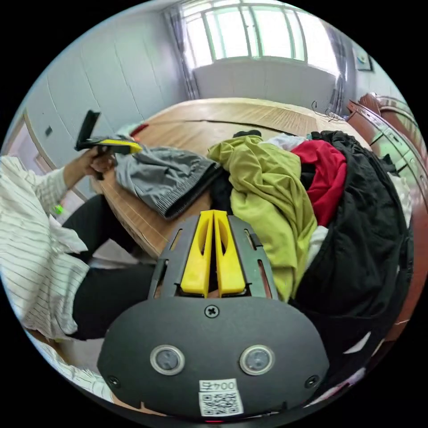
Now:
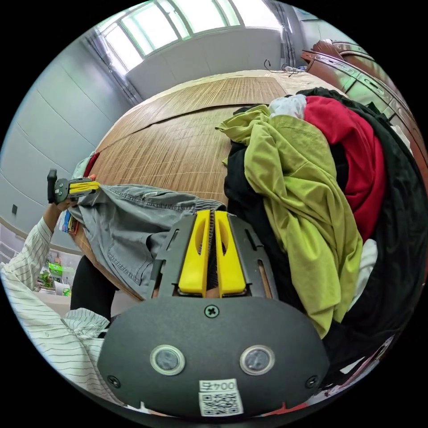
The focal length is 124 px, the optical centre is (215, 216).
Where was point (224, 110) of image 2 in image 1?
[263, 130]
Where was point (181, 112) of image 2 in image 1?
[230, 120]
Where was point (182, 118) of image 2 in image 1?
[229, 125]
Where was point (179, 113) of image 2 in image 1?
[228, 120]
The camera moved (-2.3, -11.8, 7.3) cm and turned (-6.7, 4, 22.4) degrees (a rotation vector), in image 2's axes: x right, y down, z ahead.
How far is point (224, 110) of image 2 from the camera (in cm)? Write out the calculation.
In image 1: (263, 130)
Lens distortion: too large to triangulate
Depth by eye ≈ 40.4 cm
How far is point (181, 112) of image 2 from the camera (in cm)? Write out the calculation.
In image 1: (230, 120)
Lens distortion: too large to triangulate
Depth by eye ≈ 49.2 cm
